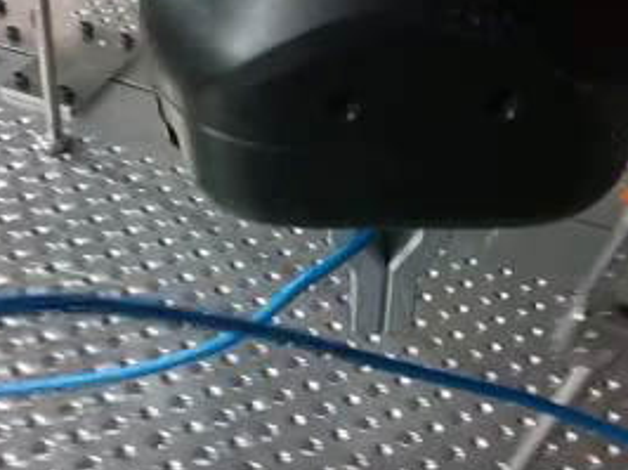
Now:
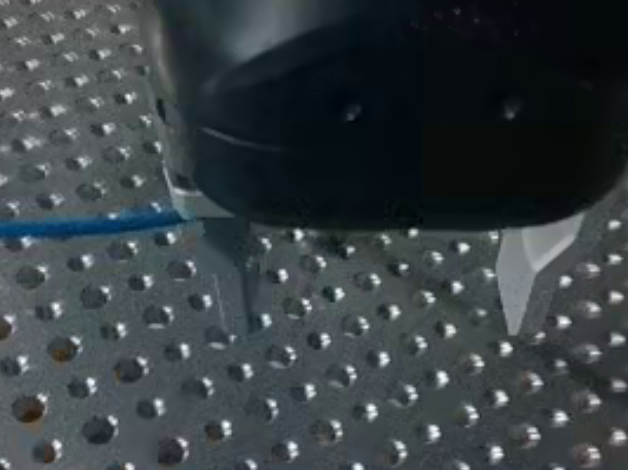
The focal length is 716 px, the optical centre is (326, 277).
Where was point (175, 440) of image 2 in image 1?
out of view
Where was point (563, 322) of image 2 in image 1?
out of view
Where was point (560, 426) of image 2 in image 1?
out of view
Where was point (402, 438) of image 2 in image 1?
out of view
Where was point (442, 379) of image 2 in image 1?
out of view
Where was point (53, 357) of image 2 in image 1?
out of view
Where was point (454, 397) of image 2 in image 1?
out of view
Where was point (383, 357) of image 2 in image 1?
out of view
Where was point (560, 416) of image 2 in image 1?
out of view
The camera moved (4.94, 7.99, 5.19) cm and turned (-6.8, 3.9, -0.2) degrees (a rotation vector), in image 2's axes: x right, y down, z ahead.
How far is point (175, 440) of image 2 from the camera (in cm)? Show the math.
Match in image 1: out of view, so can't triangulate
Depth by eye ~ 19.8 cm
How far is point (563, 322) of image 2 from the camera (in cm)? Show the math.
Match in image 1: out of view, so can't triangulate
Depth by eye ~ 25.3 cm
